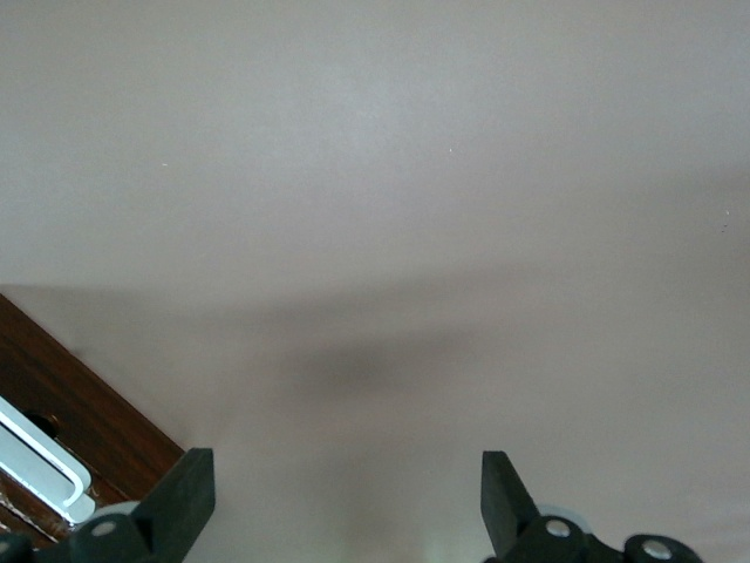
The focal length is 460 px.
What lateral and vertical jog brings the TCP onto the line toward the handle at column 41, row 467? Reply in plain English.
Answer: The move is 298mm left and 154mm down.
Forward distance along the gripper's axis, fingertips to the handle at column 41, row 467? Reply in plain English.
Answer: Something like 234mm.
